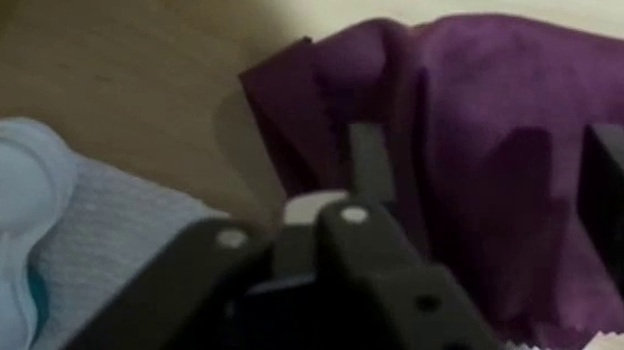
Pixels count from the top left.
Query: Are the camera and the spot at column 577, row 247 separated by more than 27 centimeters?
a: No
b: Yes
Result: a: No
Query: Is the camera more than 10 centimeters away from the spot at column 105, row 225?
a: Yes
b: No
Result: a: Yes
Query: How far are the spot at column 224, row 68 and the spot at column 577, row 247 from each other?
a: 4 centimeters
b: 10 centimeters
c: 6 centimeters
Result: b: 10 centimeters
Query: In this picture, how far from the camera is the spot at column 224, row 68?
a: 20 centimeters
b: 34 centimeters
Result: a: 20 centimeters
Query: The spot at column 34, row 47 — depth?
a: 11 centimeters
b: 20 centimeters
Result: b: 20 centimeters
Query: Can you estimate how far the spot at column 105, row 225 is from the spot at column 481, row 278?
a: 3 centimeters
b: 5 centimeters
c: 10 centimeters
d: 1 centimeter
Result: c: 10 centimeters
